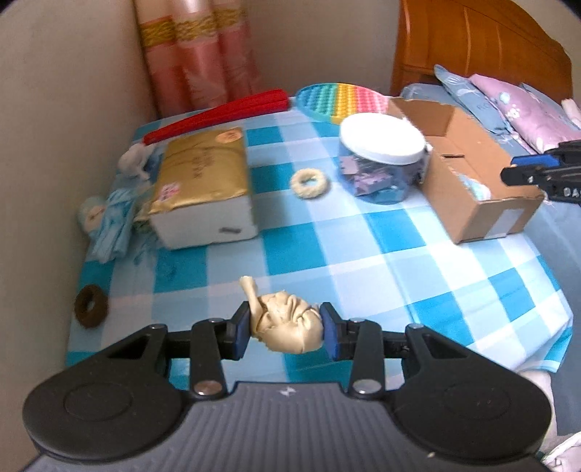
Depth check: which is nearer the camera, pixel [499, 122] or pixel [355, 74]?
Pixel [499, 122]
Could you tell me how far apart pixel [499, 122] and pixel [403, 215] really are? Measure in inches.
34.0 inches
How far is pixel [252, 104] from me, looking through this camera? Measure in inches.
17.5 inches
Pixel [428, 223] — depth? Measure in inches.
11.0 inches
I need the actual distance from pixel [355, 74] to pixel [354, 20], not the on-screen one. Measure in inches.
11.0 inches
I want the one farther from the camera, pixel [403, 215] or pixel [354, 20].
Pixel [354, 20]
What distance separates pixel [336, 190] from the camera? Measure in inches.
12.4 inches
